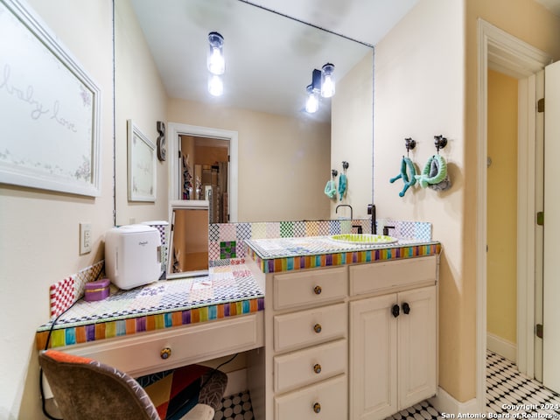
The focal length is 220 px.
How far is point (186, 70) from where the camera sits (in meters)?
1.29

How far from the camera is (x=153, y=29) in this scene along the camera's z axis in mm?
1221

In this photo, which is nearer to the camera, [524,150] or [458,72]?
[458,72]

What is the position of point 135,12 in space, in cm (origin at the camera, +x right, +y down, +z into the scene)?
(-78, -106, 116)

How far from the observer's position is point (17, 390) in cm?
55

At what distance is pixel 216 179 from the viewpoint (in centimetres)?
128

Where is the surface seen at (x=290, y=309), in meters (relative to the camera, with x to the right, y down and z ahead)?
(0.04, 0.42, 0.92)

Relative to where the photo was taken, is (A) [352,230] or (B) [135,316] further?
(A) [352,230]

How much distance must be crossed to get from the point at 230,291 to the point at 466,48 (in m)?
1.70

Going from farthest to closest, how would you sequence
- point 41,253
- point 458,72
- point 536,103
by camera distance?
point 536,103
point 458,72
point 41,253

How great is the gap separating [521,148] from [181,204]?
2.29 meters

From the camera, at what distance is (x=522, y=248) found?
1.51m

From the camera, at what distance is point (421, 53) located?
1356mm

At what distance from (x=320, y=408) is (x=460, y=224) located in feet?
3.74

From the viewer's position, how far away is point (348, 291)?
1.03 meters

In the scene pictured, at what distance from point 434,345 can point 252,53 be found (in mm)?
2088

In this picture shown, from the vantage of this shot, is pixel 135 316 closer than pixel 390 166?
Yes

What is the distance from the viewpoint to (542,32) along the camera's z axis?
4.56ft

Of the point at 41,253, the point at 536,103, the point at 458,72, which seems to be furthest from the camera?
the point at 536,103

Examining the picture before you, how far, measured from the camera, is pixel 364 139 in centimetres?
174

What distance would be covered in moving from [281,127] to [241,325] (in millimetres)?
1233

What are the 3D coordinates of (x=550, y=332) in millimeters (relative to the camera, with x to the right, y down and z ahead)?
(1758, 798, 1398)

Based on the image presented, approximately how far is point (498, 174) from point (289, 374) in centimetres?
212
